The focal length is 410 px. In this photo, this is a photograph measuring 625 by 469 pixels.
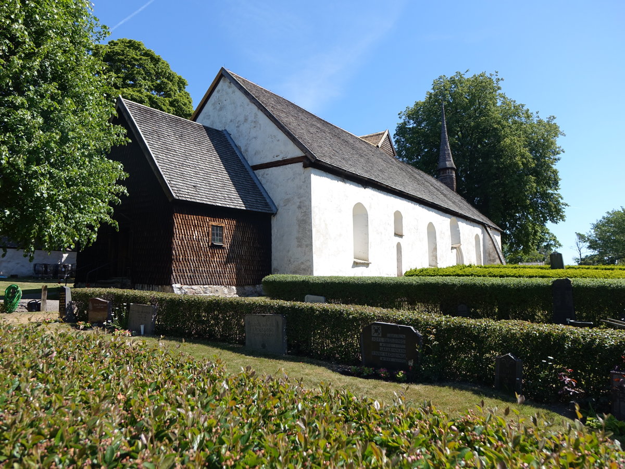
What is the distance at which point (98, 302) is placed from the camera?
36.0 ft

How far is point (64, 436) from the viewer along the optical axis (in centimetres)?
212

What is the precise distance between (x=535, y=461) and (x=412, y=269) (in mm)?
19879

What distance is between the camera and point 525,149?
35031 mm

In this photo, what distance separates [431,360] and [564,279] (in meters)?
5.85

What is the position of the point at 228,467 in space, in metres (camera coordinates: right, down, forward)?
(-0.42, 1.17, 2.03)

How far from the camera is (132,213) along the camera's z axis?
1549cm

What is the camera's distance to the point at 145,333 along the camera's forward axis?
1020 cm

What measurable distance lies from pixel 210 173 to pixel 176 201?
2.63 meters

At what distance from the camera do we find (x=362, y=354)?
729cm

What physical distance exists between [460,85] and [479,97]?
2390 millimetres

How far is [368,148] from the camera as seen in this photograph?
2647 cm

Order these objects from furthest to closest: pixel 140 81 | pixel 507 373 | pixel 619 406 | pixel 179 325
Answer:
pixel 140 81 → pixel 179 325 → pixel 507 373 → pixel 619 406

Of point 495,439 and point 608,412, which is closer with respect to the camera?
point 495,439

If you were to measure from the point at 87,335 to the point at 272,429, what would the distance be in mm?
3652

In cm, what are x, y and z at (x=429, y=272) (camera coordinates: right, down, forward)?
(582, 190, 2017)

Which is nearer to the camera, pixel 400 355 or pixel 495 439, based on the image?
pixel 495 439

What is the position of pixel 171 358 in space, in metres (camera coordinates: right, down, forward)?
(-1.39, 1.22, 3.99)

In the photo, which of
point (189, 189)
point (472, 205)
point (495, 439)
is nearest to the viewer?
point (495, 439)

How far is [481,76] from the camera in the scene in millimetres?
38938

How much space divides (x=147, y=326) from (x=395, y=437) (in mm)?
9123

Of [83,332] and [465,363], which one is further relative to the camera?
[465,363]

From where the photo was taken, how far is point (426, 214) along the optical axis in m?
25.2
